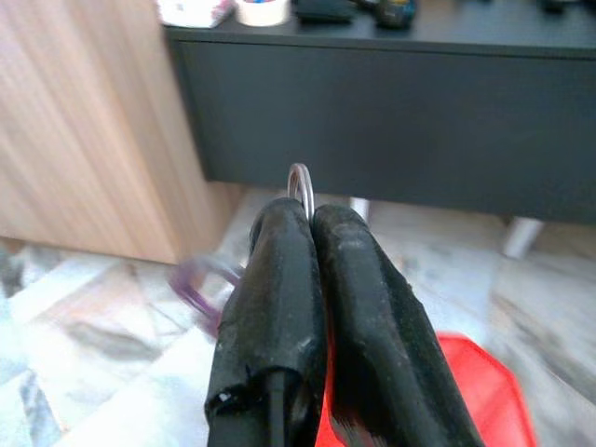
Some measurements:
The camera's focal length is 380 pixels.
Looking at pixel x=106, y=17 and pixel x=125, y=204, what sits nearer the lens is pixel x=106, y=17.
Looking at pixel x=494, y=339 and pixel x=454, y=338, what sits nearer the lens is pixel x=454, y=338.
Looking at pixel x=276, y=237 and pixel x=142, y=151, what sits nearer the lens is pixel x=276, y=237.
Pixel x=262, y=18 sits 24.9 inches from the camera.
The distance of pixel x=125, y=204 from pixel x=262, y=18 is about 17.4 inches.
